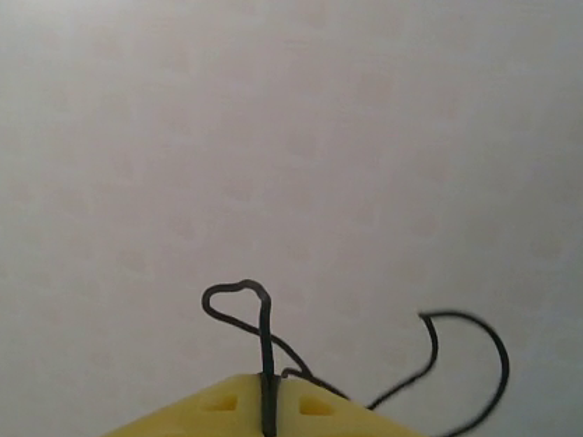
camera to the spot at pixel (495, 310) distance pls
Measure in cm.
46.2 cm
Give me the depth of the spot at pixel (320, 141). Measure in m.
0.402 m
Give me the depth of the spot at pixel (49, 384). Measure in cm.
60.3 cm
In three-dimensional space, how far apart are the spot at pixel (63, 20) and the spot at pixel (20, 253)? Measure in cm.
23.2 cm
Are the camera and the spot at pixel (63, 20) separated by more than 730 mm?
Nope
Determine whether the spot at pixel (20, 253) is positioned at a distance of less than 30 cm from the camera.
Nope
